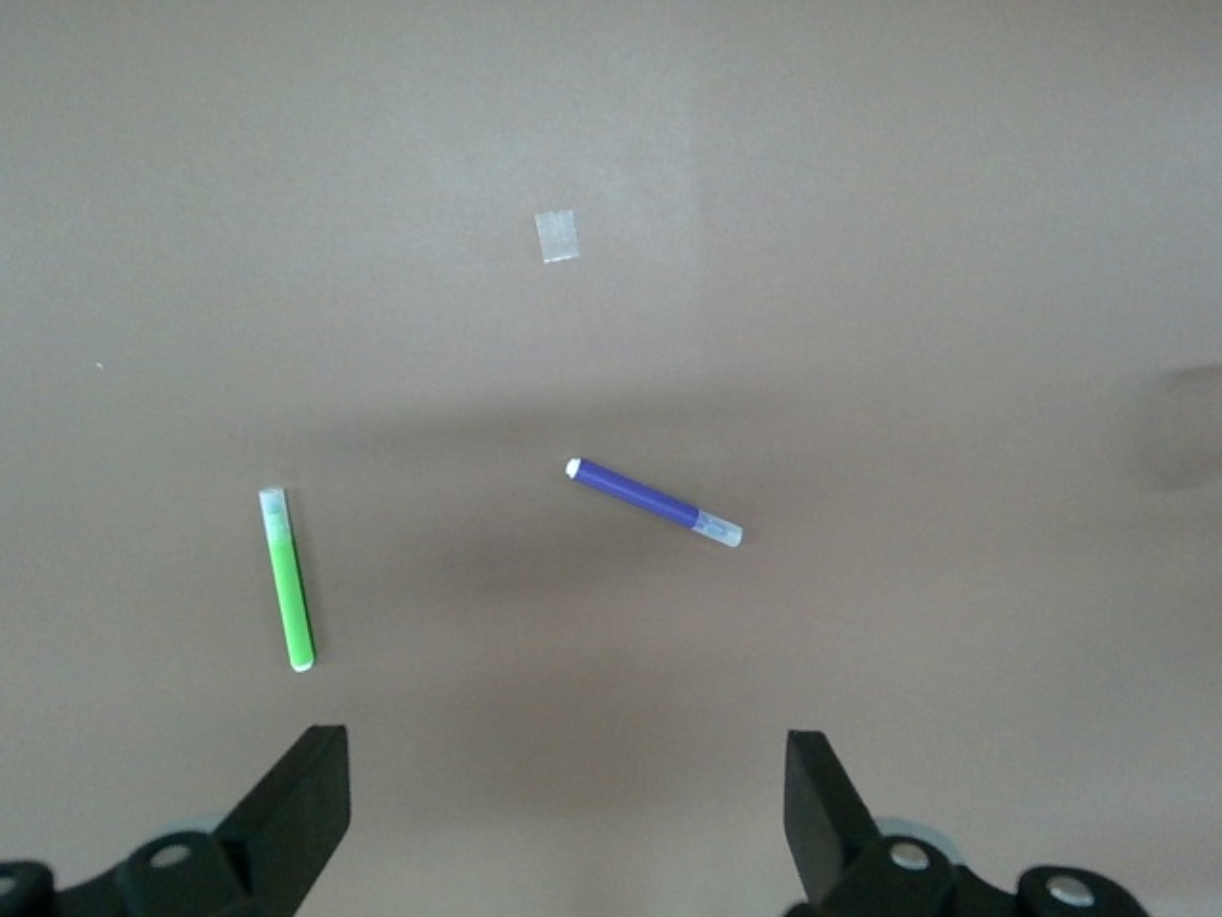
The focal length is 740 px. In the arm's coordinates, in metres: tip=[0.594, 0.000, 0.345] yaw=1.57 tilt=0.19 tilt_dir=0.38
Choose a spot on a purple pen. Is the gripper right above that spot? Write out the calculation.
Purple pen: pixel (653, 501)
Spot straight below the gripper: (563, 423)
Error right in the image ≈ 0.060 m
Error up in the image ≈ -0.055 m
Image right, in the arm's axes = (cos(yaw), sin(yaw)) = (cos(1.57), sin(1.57)) = (0.001, 1.000)
Image up, in the arm's axes = (-sin(yaw), cos(yaw)) = (-1.000, 0.001)
Move = error right · image right + error up · image up = 0.060 · (0.001, 1.000) + (-0.055) · (-1.000, 0.001) = (0.055, 0.060) m
Target = tip + move = (0.594, 0.000) + (0.055, 0.060) = (0.649, 0.060) m
Length of the move = √(0.055² + 0.060²) = 0.081 m
Lined up (within 0.02 m)? 0.081 ≥ 0.02, so no
